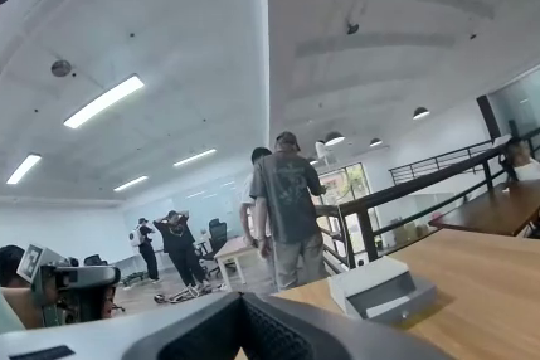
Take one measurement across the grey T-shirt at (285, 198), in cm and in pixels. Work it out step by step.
Real size: about 67.7 cm
Edges: (285, 152), (285, 243)
Size in the image = 243 - 152 = 91 px
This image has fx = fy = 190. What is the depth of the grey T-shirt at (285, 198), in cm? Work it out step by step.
Depth = focal length * real size / size in the image = 190 * 67.7 / 91 = 141.4 cm
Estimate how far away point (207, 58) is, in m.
2.63
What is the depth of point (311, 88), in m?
4.11
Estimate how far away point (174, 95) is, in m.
3.28
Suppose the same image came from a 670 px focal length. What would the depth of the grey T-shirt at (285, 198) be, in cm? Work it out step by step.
Depth = focal length * real size / size in the image = 670 * 67.7 / 91 = 498.5 cm
